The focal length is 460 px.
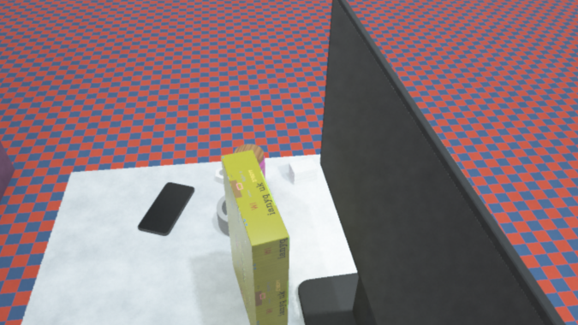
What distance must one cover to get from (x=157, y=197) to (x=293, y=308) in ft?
1.376

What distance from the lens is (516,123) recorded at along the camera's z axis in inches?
96.10

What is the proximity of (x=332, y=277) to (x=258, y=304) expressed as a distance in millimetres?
244

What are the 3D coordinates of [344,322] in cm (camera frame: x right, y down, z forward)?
(10.0, 29.0, 83.2)

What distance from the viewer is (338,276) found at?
90.7 centimetres

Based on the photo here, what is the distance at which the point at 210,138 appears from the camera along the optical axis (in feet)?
7.567

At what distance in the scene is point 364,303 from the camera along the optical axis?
76.3 centimetres

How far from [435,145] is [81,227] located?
83.6 cm

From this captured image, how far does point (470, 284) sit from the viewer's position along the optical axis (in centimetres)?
39.2

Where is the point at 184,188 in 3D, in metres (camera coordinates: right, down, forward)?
(-0.246, 0.062, 1.089)

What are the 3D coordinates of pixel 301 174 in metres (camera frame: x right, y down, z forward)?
(0.030, 0.030, 1.099)

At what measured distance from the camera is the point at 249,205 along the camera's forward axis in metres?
0.662

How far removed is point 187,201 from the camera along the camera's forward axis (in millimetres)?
1059

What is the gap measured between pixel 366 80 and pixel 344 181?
0.213m

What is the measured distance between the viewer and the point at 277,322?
753 mm

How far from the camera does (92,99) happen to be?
2.556m
